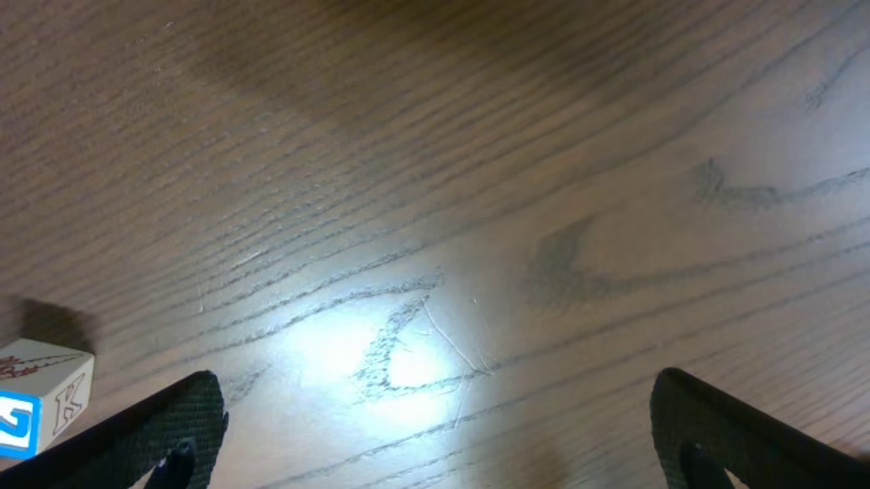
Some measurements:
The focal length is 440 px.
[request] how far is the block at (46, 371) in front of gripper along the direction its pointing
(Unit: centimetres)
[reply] 6.1 cm
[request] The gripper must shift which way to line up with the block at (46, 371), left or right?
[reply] Left
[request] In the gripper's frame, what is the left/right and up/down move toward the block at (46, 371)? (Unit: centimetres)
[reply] Left: 15.0 cm and down: 4.5 cm
